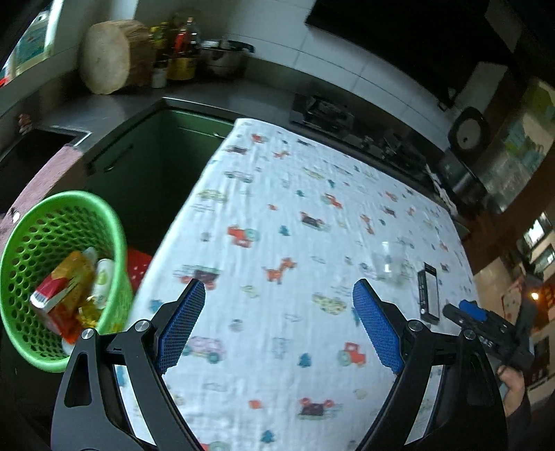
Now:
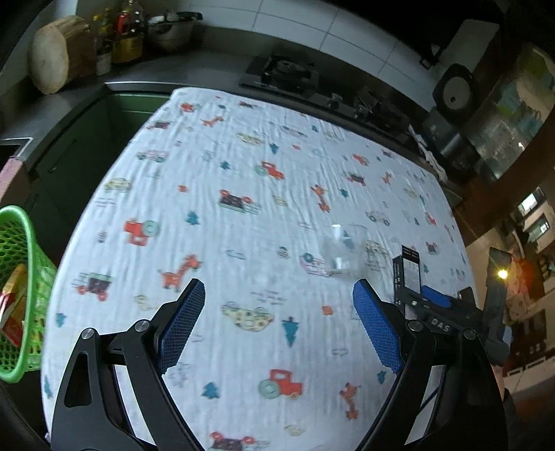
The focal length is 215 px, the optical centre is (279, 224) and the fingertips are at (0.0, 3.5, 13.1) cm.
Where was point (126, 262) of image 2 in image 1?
[233, 259]
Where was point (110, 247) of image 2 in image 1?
[215, 246]
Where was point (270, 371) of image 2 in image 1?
[345, 343]
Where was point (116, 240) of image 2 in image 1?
[220, 241]
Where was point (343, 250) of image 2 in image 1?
[385, 263]
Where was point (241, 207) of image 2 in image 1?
[317, 226]
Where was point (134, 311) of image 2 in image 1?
[243, 298]
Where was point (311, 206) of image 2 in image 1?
[362, 230]
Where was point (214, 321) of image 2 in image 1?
[307, 306]
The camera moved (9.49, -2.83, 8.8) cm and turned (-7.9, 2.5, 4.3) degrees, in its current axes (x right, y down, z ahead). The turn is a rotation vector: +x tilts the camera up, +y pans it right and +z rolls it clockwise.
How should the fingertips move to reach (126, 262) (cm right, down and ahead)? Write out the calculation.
Same point in image 1: (233, 259)
Lens distortion: too large to triangulate
Depth by eye ≈ 18.5 cm
Right of the camera ≈ -16.4 cm
Down from the camera ≈ 4.1 cm
From the fingertips = (right, down, depth) - fingertips = (-16.4, 4.1, 18.5) - (0.0, 3.5, 13.1) = (-16.4, 0.6, 5.4) cm
Would closing now pinch that exact spot? no
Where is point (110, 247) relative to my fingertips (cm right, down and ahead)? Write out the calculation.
Same point in image 1: (215, 246)
Lens distortion: too large to triangulate
Depth by eye ≈ 18.4 cm
Right of the camera ≈ -18.9 cm
Down from the camera ≈ 2.7 cm
From the fingertips = (right, down, depth) - fingertips = (-18.9, 2.7, 18.4) - (0.0, 3.5, 13.1) = (-18.9, -0.8, 5.3) cm
Would closing now pinch that exact spot? no
